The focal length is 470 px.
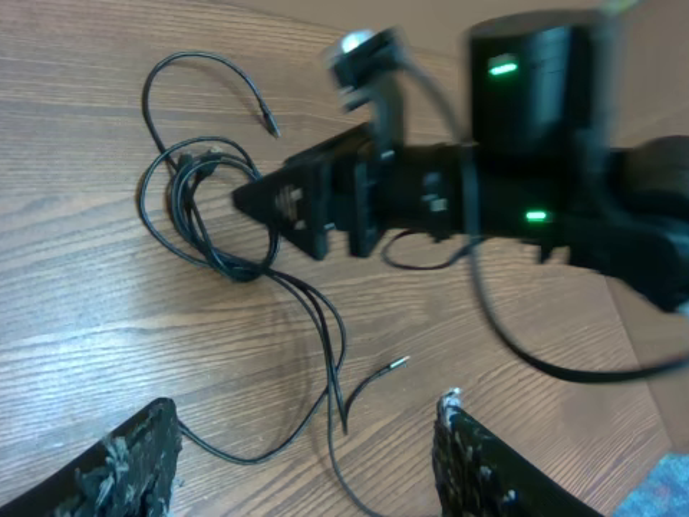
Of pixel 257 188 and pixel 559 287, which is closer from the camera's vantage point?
pixel 257 188

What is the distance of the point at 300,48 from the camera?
0.64 m

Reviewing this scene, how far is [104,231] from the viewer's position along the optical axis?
15.88 inches

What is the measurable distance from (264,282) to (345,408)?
16.0 centimetres

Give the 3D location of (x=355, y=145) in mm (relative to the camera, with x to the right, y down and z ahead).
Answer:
(7, -74, 306)

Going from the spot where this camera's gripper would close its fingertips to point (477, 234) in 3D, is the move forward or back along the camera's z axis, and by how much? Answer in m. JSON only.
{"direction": "forward", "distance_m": 0.201}

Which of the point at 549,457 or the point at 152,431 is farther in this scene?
the point at 549,457

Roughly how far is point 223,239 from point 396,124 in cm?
23.8

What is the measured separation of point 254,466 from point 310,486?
0.211 feet

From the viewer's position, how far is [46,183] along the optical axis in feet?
1.26

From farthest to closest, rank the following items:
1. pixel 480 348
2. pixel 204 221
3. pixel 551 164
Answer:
pixel 480 348 > pixel 204 221 > pixel 551 164

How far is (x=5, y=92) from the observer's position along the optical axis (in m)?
0.39

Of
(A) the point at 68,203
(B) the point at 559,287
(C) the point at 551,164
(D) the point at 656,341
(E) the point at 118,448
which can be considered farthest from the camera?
(D) the point at 656,341

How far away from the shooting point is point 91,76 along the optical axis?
1.445 feet

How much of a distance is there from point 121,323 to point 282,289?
0.17 meters

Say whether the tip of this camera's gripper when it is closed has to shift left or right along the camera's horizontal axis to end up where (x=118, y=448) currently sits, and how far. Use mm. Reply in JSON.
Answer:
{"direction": "left", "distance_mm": 27}

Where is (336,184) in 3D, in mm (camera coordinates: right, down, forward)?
(-5, -46, 292)

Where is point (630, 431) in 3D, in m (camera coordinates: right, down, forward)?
(0.501, 0.303, 0.846)

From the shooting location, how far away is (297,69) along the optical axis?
0.62 m

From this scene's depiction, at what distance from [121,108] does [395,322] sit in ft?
1.28

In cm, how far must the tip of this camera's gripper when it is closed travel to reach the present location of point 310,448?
40.0

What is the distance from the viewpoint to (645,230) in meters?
0.23

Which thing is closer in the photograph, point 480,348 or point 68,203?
point 68,203

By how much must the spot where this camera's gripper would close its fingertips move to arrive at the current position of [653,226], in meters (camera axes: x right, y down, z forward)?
(0.155, -0.049, 0.137)

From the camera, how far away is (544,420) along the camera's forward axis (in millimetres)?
706

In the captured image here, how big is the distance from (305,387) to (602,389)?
23.95 inches

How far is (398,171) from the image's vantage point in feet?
0.99
